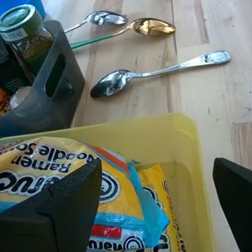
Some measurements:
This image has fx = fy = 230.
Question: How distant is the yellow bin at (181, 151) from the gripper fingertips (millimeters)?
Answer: 101

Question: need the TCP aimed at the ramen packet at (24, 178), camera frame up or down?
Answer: down

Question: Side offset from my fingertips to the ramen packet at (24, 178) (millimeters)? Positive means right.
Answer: -76

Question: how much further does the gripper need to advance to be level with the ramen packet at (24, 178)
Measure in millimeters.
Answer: 17

